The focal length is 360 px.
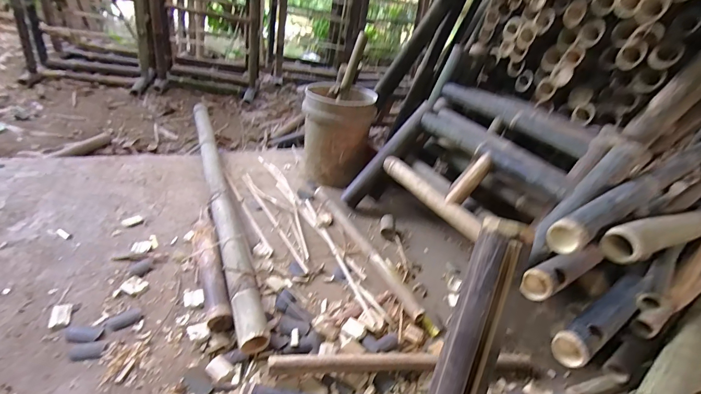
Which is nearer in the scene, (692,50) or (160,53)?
(692,50)

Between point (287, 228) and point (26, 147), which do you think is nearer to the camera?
point (287, 228)

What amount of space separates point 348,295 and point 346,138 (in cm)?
63.7

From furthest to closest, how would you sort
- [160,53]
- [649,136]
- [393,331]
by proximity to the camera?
[160,53], [649,136], [393,331]

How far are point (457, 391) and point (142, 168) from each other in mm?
1412

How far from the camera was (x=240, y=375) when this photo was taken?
77.5 cm

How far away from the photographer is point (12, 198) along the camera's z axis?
1.13 meters

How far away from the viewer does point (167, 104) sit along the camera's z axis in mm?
2316

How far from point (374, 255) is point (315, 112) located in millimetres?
606

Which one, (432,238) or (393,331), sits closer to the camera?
(393,331)

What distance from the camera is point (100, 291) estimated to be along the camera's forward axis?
89.1 centimetres

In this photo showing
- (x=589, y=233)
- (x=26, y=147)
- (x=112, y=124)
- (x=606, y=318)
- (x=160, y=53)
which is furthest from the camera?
(x=160, y=53)

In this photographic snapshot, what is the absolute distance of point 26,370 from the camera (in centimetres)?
70.5

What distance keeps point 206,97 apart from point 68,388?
224.7cm

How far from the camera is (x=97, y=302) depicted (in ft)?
2.83

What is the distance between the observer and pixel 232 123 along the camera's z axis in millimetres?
2306

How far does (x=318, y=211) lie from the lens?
4.315 ft

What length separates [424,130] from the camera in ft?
4.36

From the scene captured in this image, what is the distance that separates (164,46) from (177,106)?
43.0 centimetres

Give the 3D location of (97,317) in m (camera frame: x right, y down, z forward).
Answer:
(-0.591, 0.280, 0.835)

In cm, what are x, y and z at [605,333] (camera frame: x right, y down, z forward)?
(53.5, 28.7, 75.1)

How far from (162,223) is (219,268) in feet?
1.13

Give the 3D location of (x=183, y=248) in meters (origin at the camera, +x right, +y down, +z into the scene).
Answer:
(-0.502, 0.154, 1.076)
